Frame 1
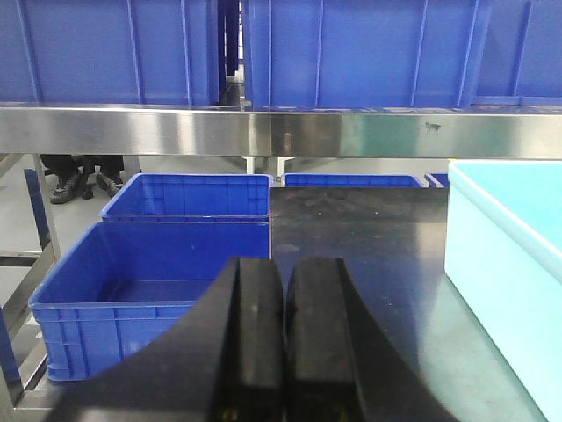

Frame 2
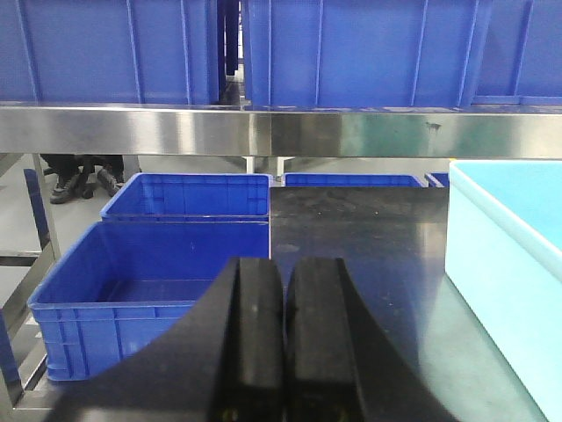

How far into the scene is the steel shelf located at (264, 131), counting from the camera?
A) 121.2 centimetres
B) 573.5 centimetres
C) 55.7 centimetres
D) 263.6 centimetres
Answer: C)
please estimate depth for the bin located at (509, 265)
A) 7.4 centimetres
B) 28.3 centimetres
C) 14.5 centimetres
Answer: B)
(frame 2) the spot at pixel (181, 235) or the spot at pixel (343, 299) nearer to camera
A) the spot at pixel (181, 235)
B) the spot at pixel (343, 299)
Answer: B)
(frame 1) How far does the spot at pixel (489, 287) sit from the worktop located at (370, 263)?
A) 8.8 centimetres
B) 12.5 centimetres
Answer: B)
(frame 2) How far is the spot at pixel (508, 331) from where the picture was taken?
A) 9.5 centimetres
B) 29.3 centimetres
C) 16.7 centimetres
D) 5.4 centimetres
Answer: B)
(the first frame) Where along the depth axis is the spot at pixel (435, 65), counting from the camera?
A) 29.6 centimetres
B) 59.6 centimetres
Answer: B)
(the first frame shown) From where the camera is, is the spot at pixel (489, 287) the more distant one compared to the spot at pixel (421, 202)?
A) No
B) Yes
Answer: A)
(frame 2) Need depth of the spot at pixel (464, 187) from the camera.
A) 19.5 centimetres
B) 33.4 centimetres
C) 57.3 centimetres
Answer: B)
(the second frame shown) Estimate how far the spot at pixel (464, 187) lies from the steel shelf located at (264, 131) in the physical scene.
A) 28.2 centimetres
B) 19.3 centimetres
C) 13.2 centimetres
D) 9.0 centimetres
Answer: A)
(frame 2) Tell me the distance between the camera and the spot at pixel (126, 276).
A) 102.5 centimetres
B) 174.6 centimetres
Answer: A)
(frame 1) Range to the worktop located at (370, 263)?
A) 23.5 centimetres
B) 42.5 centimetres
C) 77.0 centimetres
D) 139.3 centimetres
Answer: B)
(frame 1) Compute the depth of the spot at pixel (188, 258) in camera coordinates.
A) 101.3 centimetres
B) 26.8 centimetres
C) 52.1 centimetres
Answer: A)
